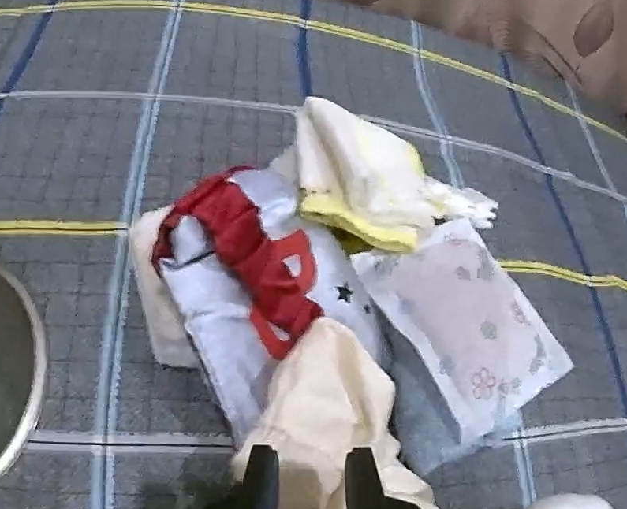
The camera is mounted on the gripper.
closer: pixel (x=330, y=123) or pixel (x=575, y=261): Pixel (x=330, y=123)
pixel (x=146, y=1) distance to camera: 33.9 cm
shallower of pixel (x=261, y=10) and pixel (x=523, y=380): Pixel (x=523, y=380)
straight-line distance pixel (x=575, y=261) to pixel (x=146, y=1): 38.8 cm
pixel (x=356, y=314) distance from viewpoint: 20.3 cm
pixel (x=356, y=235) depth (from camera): 21.5 cm
